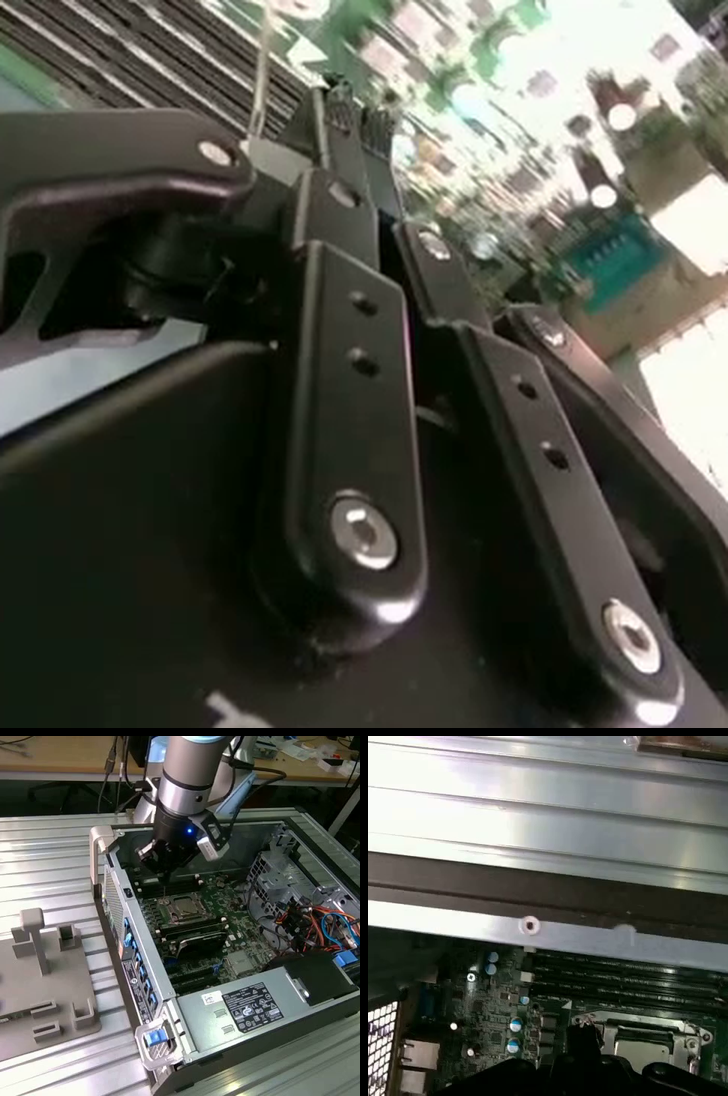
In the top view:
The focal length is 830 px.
Can you measure the thin locking lever near x=264, y=30 to the point at x=63, y=623? Measure in cm. A rough figure will do.
16 cm.
More than 46 cm between the camera and the thin locking lever near x=264, y=30? (yes/no)
No.
distance camera the point at x=285, y=700
Measure in cm. A rough figure will do.
6 cm.
Taking depth into account, what's the distance between the point at x=254, y=460 and the point at x=553, y=219? Measure in cm. A rough figure will do.
17 cm.
Please verify whether the lens is less than 4 cm from the point at x=254, y=460. (yes/no)
No.
